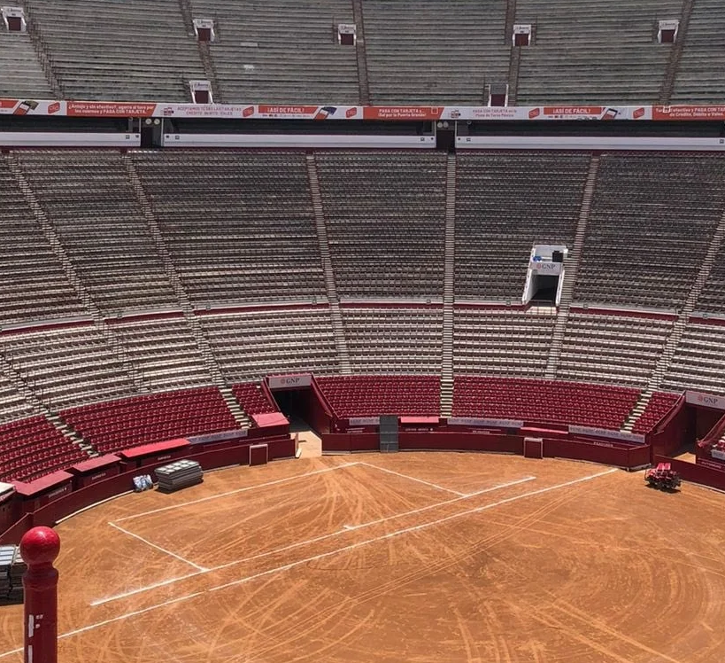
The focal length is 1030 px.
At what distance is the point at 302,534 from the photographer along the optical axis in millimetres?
35913

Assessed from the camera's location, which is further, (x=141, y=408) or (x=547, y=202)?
(x=547, y=202)

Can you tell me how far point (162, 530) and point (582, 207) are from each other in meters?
34.5

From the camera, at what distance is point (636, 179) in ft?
202

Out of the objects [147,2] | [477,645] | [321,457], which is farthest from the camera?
[147,2]

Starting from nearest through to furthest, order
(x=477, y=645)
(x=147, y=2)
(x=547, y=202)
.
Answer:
1. (x=477, y=645)
2. (x=547, y=202)
3. (x=147, y=2)

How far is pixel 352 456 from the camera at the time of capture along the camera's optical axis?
46654mm

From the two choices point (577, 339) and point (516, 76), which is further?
point (516, 76)

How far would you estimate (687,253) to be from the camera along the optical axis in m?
55.7

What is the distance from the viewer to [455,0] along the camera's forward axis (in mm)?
77662

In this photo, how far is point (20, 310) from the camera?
49.3 m

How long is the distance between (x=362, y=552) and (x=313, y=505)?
5.53m

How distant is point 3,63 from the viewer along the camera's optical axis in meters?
65.6

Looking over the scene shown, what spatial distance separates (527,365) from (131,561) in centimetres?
2515

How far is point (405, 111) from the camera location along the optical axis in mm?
65643

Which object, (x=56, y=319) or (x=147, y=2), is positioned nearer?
(x=56, y=319)

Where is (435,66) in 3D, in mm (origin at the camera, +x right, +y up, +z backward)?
(5155, 18501, -72392)

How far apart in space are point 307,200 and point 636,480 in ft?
92.8

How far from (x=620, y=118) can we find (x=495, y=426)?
25.6 metres

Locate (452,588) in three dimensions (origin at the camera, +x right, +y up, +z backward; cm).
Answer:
(277, -785, -3107)

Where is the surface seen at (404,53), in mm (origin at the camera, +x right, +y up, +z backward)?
(3039, 19669, -73634)

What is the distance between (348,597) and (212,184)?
3673 centimetres

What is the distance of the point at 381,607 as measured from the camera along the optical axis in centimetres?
2964
